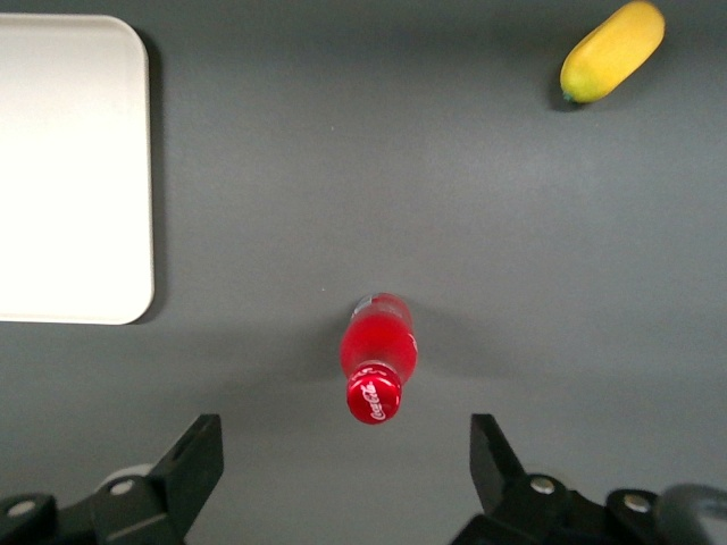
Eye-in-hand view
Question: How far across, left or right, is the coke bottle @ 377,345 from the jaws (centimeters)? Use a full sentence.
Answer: The lateral move that lines the hand up with the coke bottle @ 377,345 is 1.4 cm to the right.

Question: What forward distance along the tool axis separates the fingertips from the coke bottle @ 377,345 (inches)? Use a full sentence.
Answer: Depth-wise, along the approach, the coke bottle @ 377,345 lies in front of the fingers by 4.1 in.

